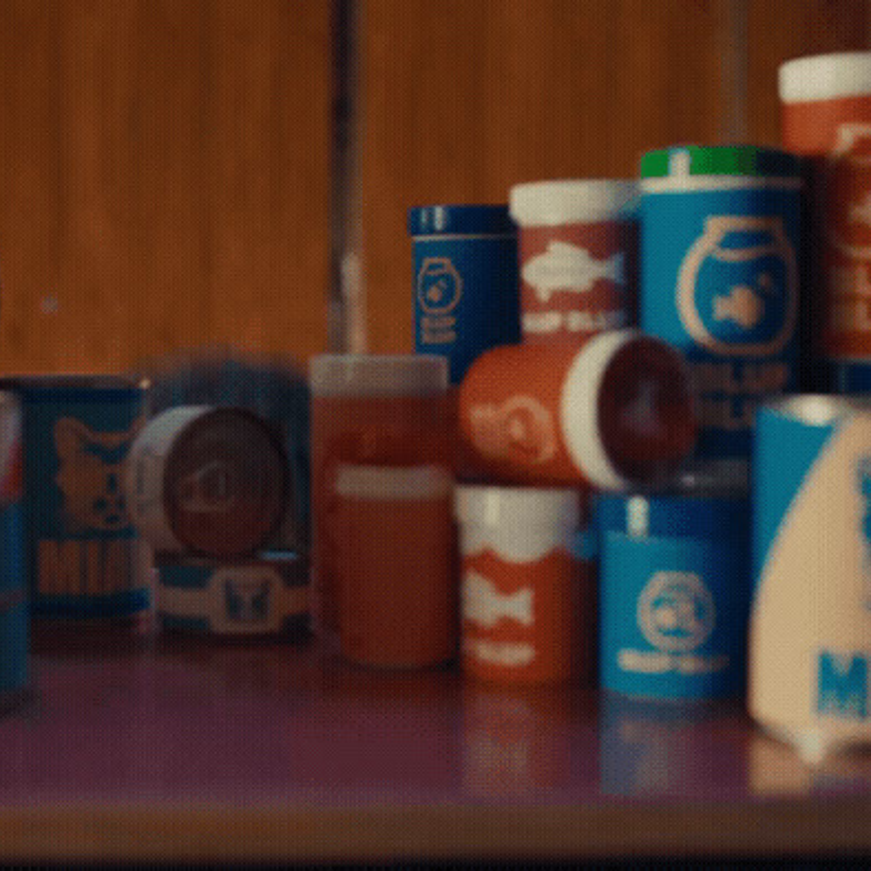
I'm about to grab the tall can @ (723,279). How wide is it in mm? Just the number.
Answer:
63
Measure longest side of the tall can @ (723,279). (Unit: mm) Just the number.
Answer:
127
What length does the can lid @ (379,374) have in mm? Just the number.
Answer:
59
What's your best estimate of how long the metal can lid @ (458,219) is in mm? Just the number.
Answer:
46
